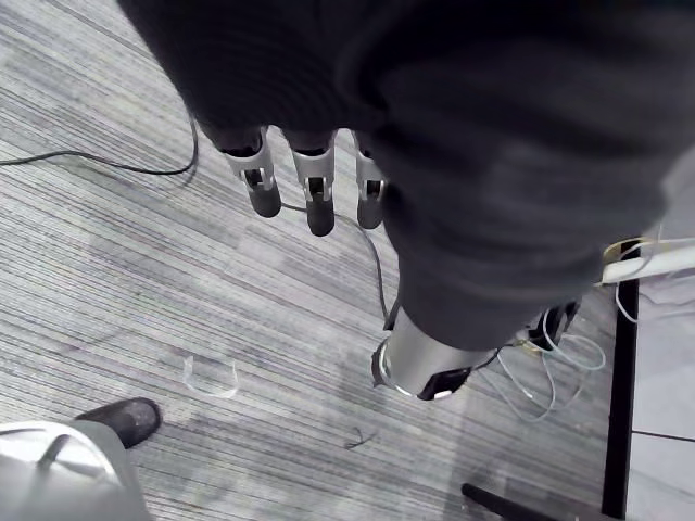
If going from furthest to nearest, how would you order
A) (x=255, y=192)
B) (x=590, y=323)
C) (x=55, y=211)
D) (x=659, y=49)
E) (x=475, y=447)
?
(x=590, y=323) → (x=475, y=447) → (x=55, y=211) → (x=255, y=192) → (x=659, y=49)

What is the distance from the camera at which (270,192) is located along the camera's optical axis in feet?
0.57

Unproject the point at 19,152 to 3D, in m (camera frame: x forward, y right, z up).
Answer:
(0.518, -0.542, 0.191)

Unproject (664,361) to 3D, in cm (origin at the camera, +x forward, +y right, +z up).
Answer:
(88.7, 83.0, -24.5)

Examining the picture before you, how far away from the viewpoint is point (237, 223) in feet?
2.05

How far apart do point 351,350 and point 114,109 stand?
24.28 inches

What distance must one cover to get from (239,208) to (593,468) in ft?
3.56

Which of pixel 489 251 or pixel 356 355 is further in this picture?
pixel 356 355

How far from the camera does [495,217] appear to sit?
62mm

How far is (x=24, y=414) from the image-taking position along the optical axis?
0.46m

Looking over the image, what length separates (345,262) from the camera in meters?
0.69

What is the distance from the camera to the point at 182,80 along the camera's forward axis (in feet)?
0.23

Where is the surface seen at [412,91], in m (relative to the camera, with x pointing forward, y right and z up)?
(0.047, 0.008, 0.026)

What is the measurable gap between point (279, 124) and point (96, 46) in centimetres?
78.2

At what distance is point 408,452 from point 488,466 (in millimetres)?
210

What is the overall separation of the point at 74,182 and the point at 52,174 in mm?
33

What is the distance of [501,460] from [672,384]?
0.52m

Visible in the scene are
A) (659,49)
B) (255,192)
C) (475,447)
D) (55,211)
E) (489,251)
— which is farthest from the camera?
(475,447)

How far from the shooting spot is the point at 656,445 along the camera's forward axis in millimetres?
821

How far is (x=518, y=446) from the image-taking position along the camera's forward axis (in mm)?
777

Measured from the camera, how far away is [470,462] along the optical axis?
718mm

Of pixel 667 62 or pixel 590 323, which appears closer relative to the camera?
pixel 667 62

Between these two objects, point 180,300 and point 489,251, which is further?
point 180,300
